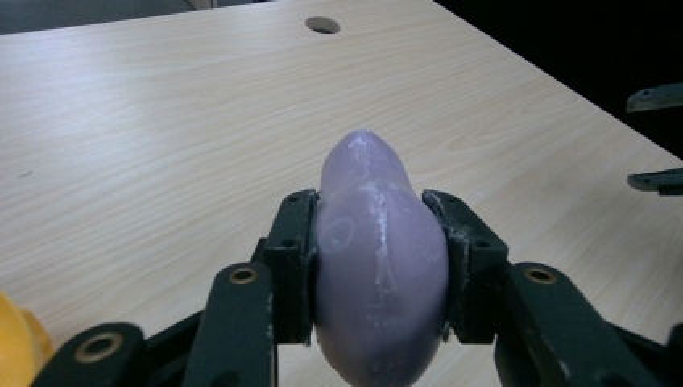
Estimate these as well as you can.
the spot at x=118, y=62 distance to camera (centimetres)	36.5
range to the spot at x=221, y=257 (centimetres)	24.9
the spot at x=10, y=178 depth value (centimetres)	25.8
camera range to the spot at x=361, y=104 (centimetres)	39.3
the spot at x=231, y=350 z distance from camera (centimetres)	5.2
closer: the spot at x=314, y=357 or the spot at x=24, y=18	spot at x=314, y=357
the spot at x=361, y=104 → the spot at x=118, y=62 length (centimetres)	26.2
